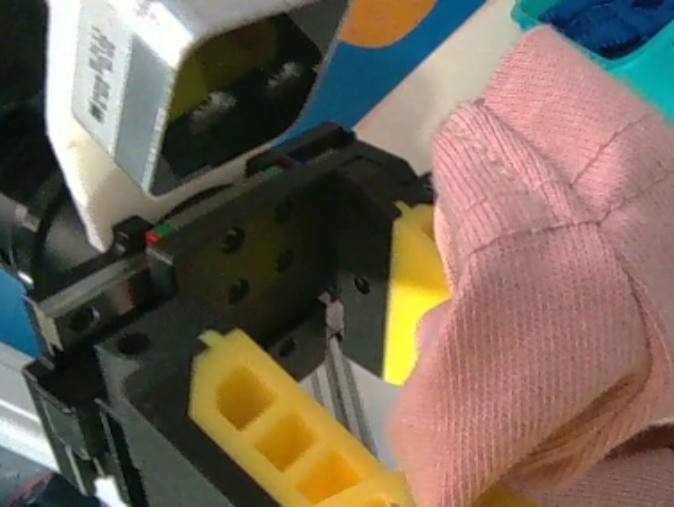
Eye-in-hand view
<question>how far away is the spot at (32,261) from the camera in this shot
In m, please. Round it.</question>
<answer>About 0.19 meters from the camera.</answer>
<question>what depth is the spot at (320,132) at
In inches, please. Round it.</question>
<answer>About 8 inches from the camera.</answer>
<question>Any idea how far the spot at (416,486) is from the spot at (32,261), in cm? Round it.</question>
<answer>Close to 15 centimeters.</answer>
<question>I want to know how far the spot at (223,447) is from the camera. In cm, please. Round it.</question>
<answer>13 centimeters, roughly.</answer>
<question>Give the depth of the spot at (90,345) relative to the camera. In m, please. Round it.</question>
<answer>Somewhere near 0.16 meters.</answer>
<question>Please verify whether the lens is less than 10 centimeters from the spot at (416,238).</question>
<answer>nope</answer>
